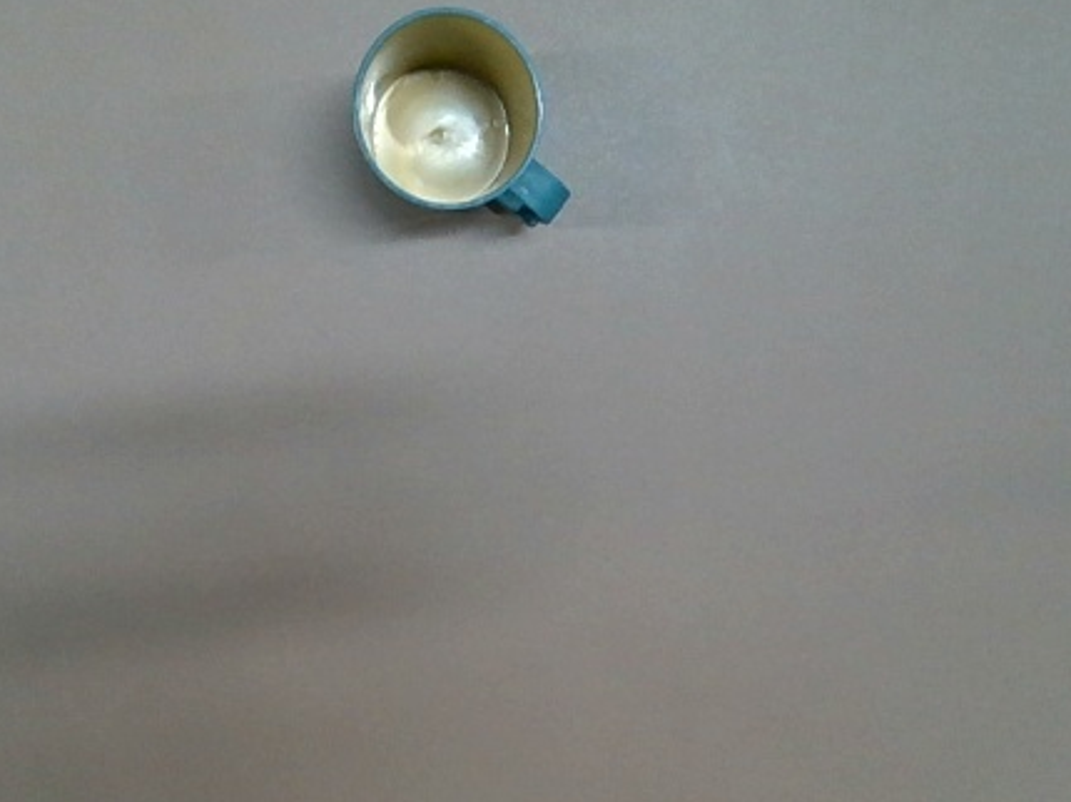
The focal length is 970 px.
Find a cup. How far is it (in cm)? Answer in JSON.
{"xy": [449, 108], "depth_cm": 49.8}
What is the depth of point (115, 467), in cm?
54.2
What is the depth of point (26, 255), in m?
0.514
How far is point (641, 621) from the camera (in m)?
0.567
